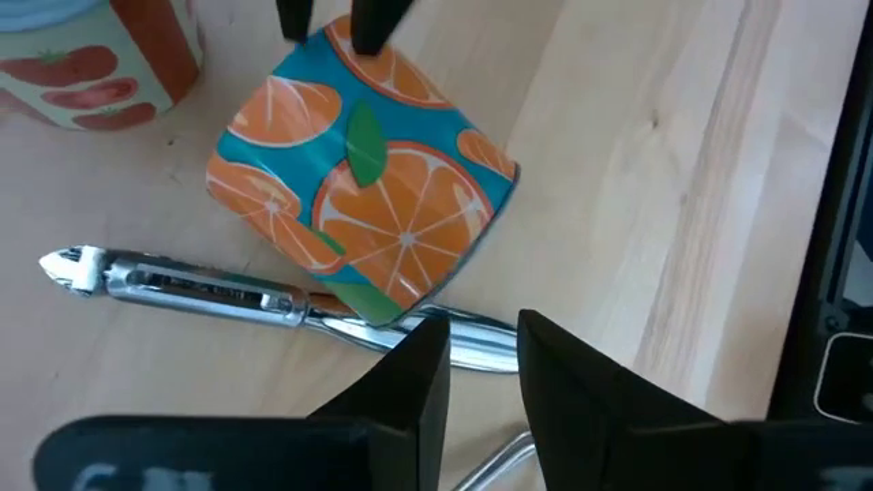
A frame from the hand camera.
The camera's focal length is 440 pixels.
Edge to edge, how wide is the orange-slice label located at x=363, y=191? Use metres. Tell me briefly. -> roughly 0.062 m
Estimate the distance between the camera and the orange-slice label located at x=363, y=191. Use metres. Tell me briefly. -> Roughly 0.103 m from the viewpoint.
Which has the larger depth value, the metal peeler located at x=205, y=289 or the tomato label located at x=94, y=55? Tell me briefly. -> Probably the metal peeler.
